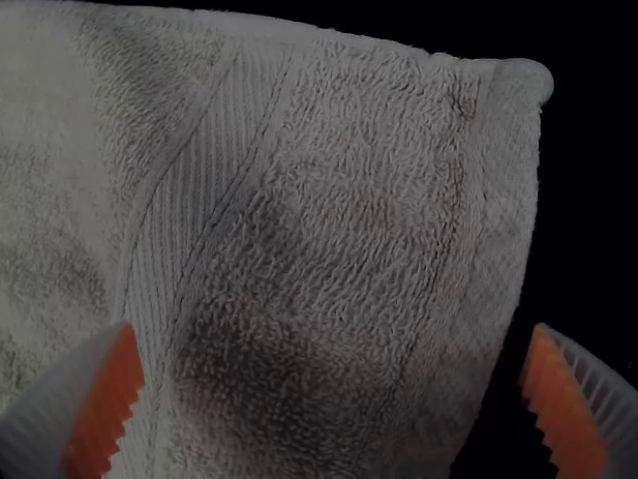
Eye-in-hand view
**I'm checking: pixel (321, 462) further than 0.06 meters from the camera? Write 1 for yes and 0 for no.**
1

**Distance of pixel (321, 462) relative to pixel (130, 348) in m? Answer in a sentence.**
It comes to 0.052 meters.

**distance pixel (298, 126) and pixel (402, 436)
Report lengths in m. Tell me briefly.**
About 0.075 meters apart.

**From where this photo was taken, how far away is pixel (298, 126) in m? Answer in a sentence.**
That's 0.134 meters.

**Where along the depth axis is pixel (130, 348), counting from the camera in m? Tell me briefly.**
0.127 meters or so.

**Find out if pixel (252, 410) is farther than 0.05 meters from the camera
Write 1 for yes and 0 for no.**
1

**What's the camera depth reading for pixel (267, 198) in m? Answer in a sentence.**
The camera is 0.131 meters from pixel (267, 198).

